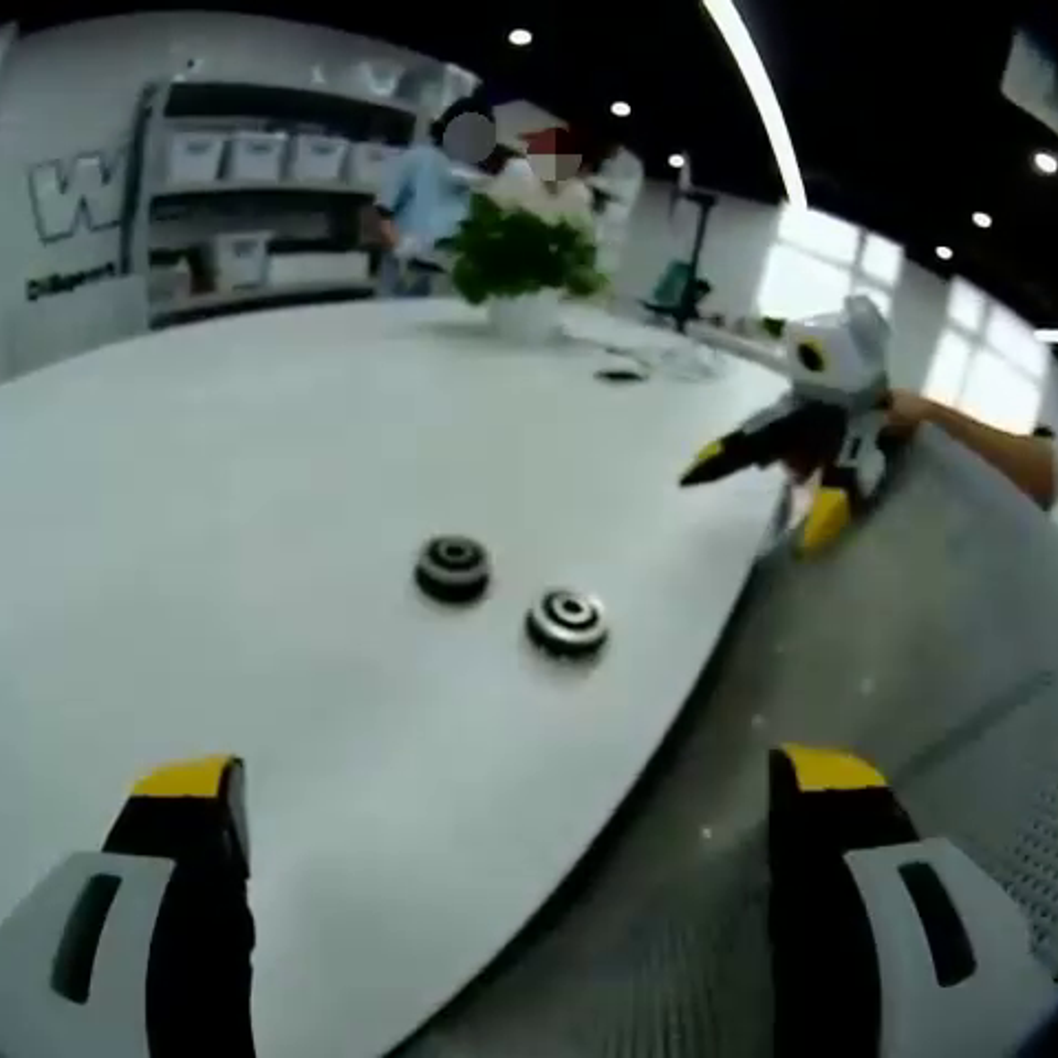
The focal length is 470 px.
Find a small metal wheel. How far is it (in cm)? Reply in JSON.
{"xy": [455, 571], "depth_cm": 25.6}
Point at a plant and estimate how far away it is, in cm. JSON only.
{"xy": [514, 252], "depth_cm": 78.3}
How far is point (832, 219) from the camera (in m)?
2.81
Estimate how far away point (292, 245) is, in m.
2.20
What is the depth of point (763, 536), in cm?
39.5
